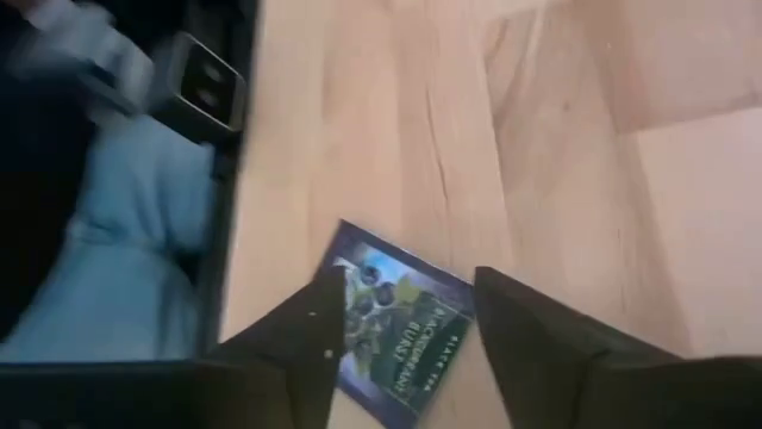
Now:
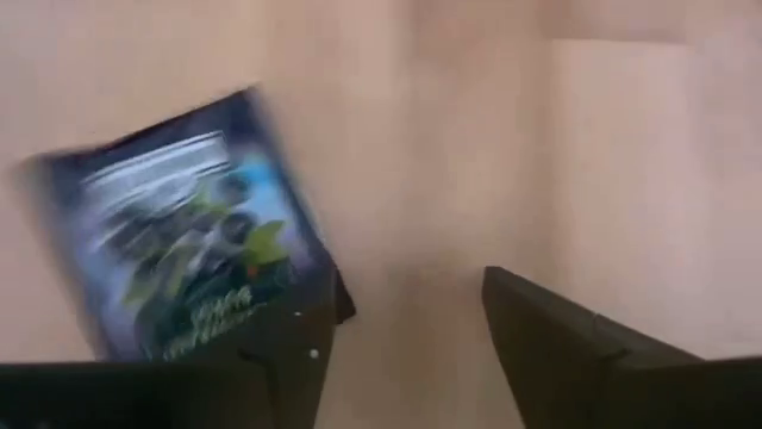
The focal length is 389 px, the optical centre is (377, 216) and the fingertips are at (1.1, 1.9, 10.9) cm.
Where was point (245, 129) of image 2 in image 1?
[356, 238]
